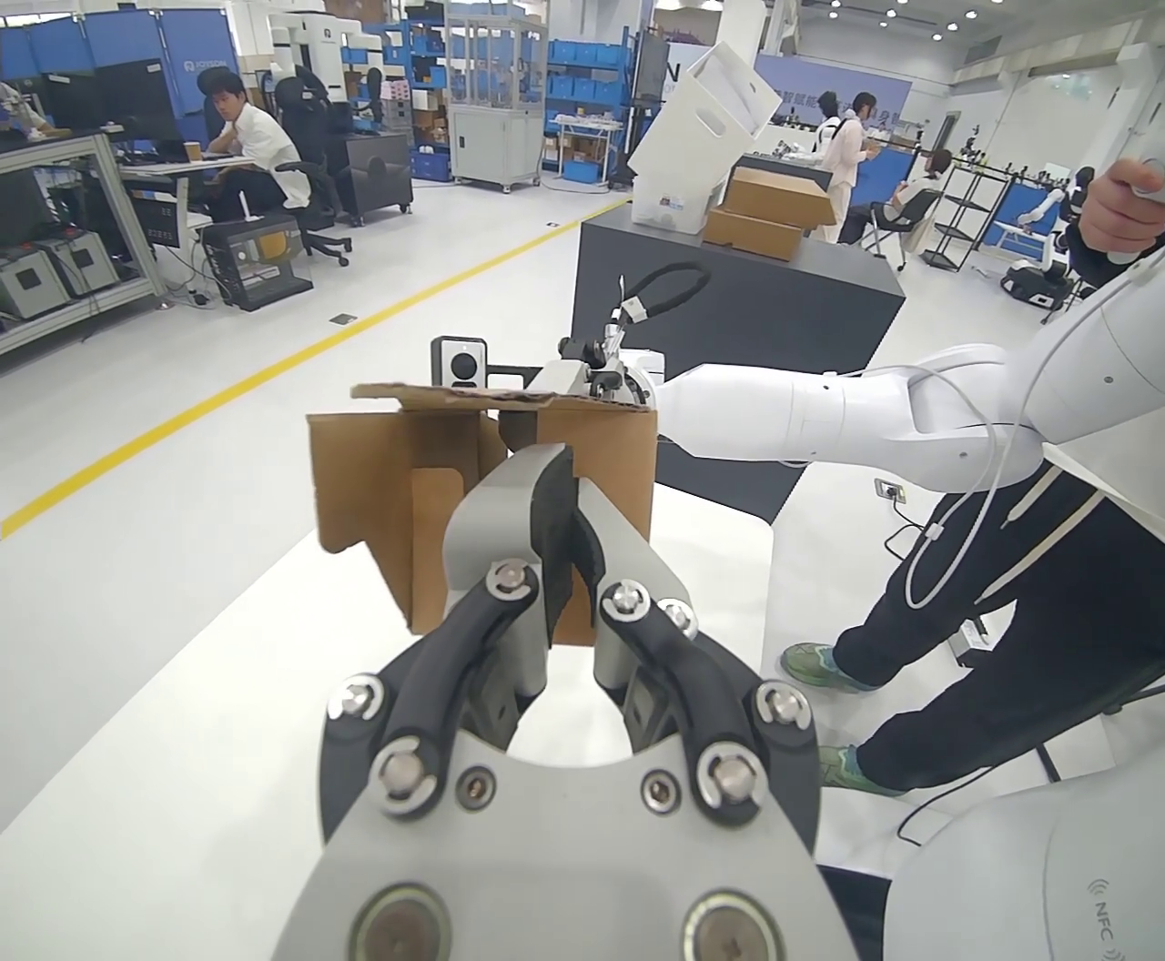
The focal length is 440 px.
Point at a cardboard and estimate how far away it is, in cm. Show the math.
Location: (738, 231)
Edges: (707, 223), (798, 247)
Size in pixels = sqrt((798 - 707)**2 + (247 - 223)**2) = 94 px
Real size ~ 21.2 cm
Distance from the camera = focal length * real size / size in pixels = 440 * 21.2 / 94 = 99.2 cm
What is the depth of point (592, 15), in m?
5.508
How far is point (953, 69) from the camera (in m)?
4.935
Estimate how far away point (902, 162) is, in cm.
468.3
